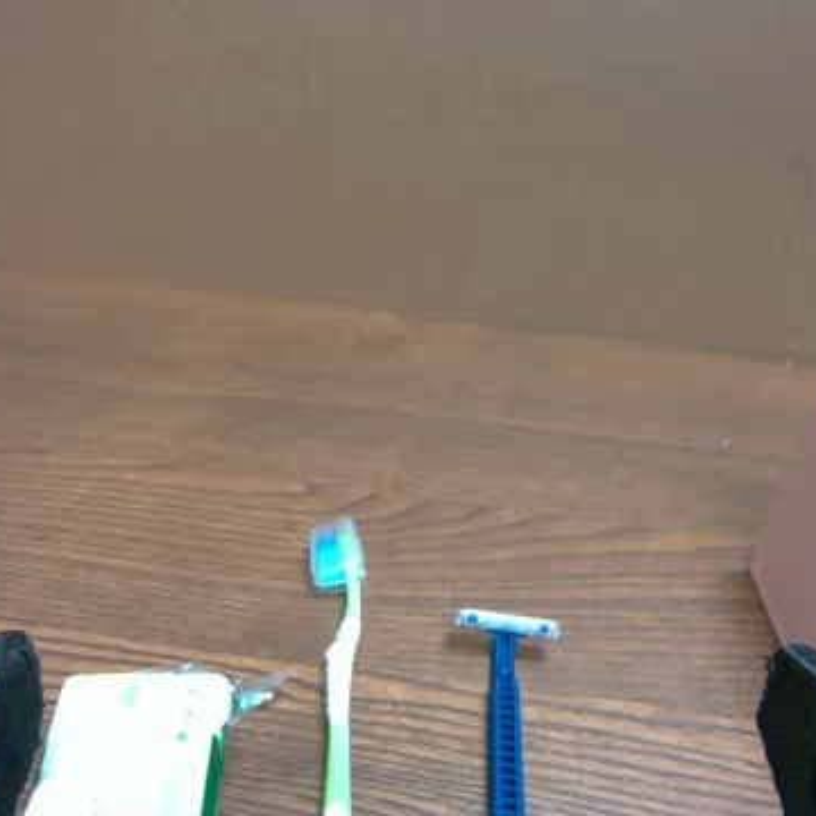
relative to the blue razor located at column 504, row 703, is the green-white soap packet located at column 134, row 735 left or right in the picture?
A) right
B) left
B

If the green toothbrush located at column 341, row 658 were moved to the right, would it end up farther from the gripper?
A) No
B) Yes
A

